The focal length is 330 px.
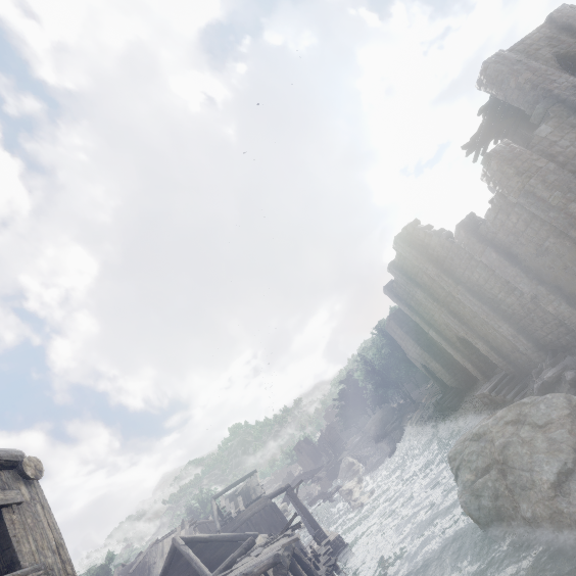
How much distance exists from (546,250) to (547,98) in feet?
22.5

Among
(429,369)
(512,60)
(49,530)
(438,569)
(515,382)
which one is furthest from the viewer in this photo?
(429,369)

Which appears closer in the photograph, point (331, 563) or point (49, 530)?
point (49, 530)

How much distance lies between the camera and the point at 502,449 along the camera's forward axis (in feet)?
41.0

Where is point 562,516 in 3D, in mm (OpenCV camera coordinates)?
(8548, 7118, 9772)

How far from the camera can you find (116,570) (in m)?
29.5

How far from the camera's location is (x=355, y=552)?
78.9ft

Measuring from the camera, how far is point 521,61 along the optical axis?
15.5 metres

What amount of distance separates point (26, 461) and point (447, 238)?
21428mm

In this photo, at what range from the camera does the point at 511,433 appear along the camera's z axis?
12355 mm

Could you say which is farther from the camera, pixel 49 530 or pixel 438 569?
pixel 438 569

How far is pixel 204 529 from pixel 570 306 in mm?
51068

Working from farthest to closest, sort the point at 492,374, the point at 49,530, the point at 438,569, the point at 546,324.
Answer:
the point at 492,374, the point at 546,324, the point at 438,569, the point at 49,530

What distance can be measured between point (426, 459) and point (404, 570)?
1493 cm

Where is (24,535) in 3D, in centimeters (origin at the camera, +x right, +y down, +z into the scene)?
(-374, 353, 471)

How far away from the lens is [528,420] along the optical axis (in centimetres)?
1188

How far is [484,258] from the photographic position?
17.9 meters

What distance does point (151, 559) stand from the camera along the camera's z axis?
95.5ft

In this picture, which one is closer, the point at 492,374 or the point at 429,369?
the point at 492,374

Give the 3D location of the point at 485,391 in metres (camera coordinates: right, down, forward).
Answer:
(14.97, 7.87, 24.07)

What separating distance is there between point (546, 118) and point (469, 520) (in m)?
19.4

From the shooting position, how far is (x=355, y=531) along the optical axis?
2867cm

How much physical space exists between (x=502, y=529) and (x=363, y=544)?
16321 mm
